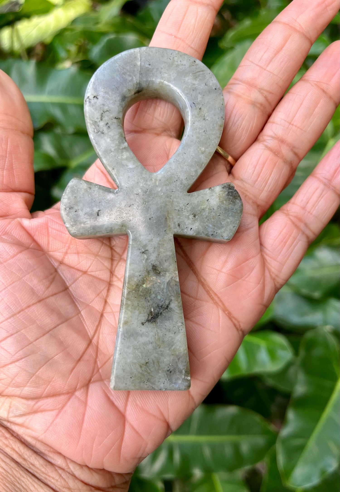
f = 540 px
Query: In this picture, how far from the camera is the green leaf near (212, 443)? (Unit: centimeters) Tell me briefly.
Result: Depth: 31.5 cm.
